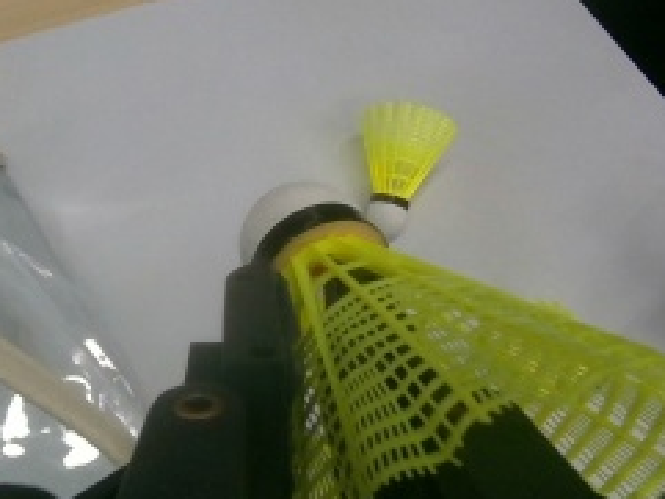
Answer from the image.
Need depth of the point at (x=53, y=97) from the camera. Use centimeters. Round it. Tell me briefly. The point at (x=53, y=97) sits 35 centimeters from the camera.
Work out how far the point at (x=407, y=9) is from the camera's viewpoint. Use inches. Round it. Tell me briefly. The distance between the lens and the point at (x=407, y=9) is 20 inches.
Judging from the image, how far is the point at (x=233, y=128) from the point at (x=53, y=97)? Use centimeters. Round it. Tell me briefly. A string stretched from the point at (x=233, y=128) to the point at (x=53, y=97) would measure 12 centimeters.
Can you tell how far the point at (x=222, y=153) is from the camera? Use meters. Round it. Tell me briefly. The z-distance from the camera to the point at (x=222, y=153) is 0.39 meters.
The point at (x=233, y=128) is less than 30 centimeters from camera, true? Nope
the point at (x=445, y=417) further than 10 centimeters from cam Nope
